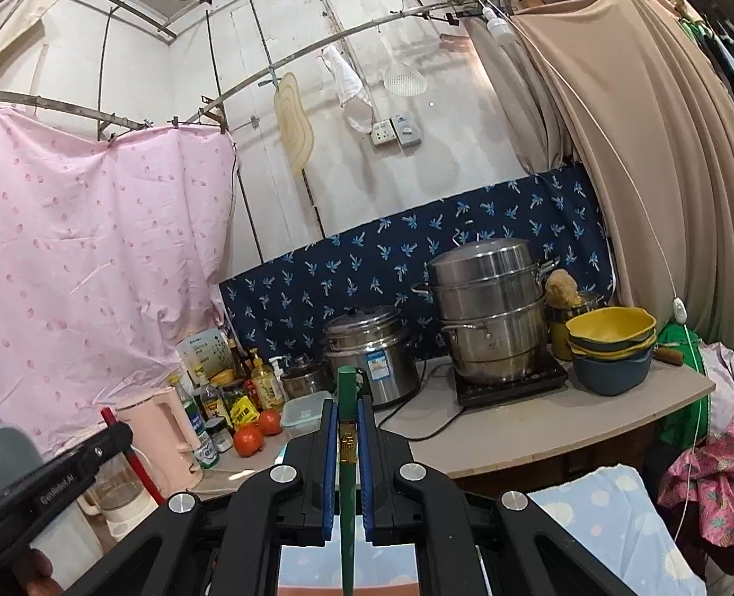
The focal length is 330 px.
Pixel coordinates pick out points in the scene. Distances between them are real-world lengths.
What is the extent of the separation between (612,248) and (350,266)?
896mm

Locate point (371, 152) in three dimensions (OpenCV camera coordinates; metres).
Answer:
(0.024, -0.556, 1.168)

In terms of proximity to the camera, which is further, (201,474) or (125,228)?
(125,228)

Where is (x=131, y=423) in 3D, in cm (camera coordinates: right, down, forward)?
(-50.9, 26.2, 53.8)

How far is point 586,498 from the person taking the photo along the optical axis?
1.166 feet

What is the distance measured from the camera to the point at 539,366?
28.59 inches

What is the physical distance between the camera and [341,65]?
2.953ft

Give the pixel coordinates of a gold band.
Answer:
(348, 443)

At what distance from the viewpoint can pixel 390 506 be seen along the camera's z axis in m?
0.064

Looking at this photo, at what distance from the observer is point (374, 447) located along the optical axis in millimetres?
86

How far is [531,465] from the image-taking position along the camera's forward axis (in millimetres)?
537

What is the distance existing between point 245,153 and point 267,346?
837mm

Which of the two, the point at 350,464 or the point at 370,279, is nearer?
the point at 350,464

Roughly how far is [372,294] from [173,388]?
71.2cm

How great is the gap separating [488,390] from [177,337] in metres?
1.020

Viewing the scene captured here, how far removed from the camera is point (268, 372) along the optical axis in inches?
42.09

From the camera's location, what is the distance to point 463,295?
2.349 feet

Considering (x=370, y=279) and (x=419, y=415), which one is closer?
(x=419, y=415)
